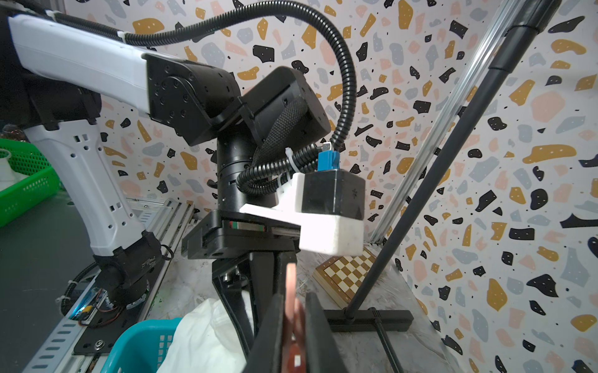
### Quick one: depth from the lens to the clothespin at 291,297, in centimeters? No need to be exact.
The camera is 10 centimeters from the clothespin at 291,297.

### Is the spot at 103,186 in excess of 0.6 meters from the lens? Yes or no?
No.

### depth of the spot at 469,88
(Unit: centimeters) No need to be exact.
Roughly 61 centimeters.

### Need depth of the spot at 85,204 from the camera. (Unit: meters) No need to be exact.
0.31 meters or so.

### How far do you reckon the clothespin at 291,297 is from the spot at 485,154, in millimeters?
Roughly 699 millimeters in a straight line.

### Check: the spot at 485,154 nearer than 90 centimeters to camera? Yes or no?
Yes.

